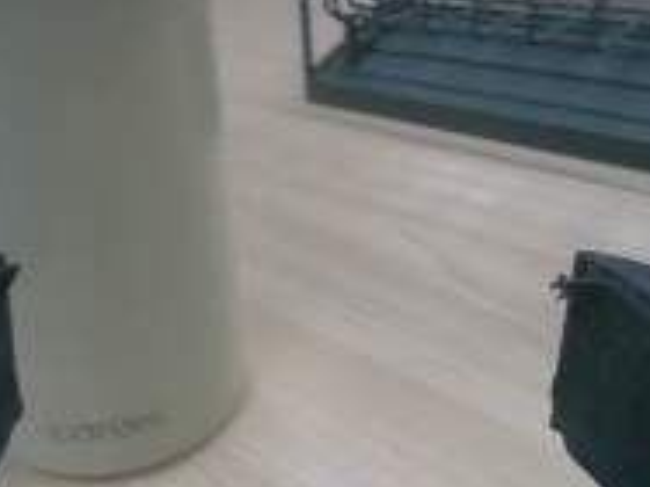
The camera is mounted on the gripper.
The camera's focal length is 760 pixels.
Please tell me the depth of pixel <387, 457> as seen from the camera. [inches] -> Approximately 7.9 inches.
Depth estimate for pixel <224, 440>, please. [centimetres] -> That's 20.7 centimetres.
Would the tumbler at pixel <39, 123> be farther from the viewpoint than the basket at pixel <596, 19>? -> no
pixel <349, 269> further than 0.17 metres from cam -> yes
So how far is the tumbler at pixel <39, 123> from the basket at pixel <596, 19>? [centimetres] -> Roughly 32.1 centimetres.
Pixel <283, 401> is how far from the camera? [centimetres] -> It's 22.0 centimetres away.
